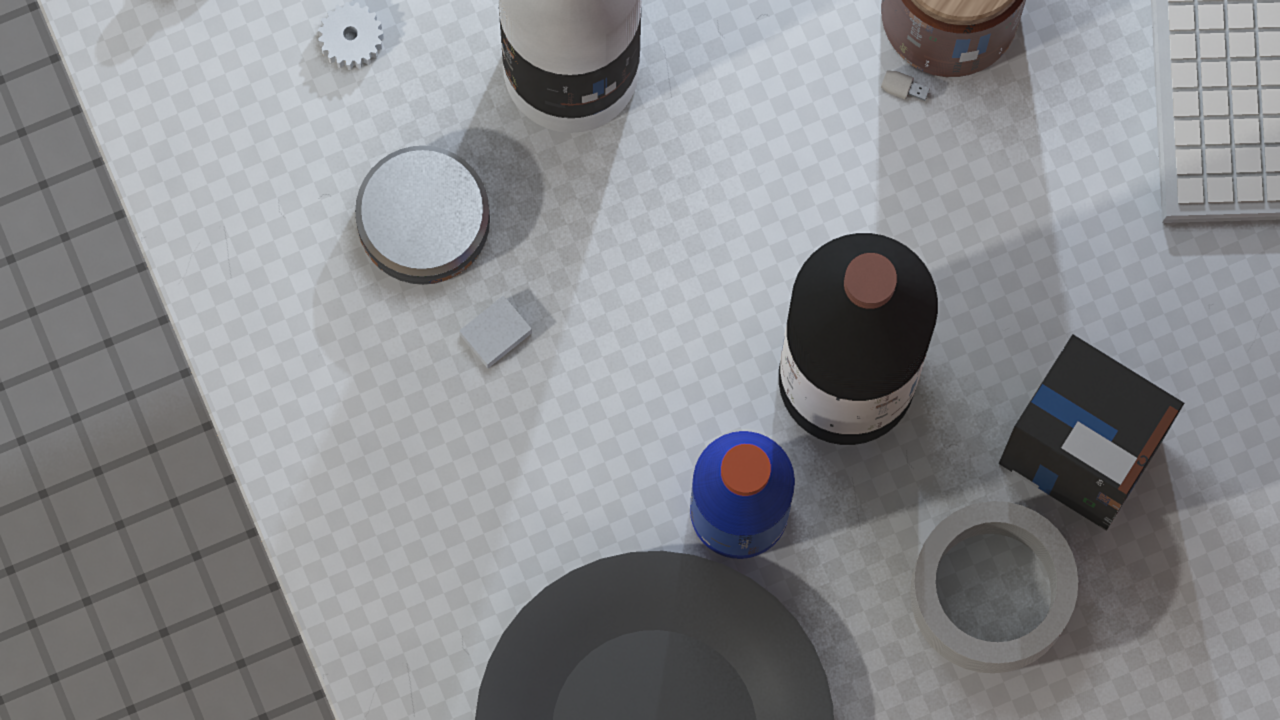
What distance is the bottle seen at (856, 337) from the camera at? Answer: about 10.5 ft
Between the spot at (886, 422) and the spot at (157, 652), how much farther out is the latter? Answer: about 3.0 ft
What's the camera depth reading for the box seen at (1089, 432)? Answer: about 10.9 ft
Distance of the spot at (313, 645) from the lens? Answer: about 11.2 ft
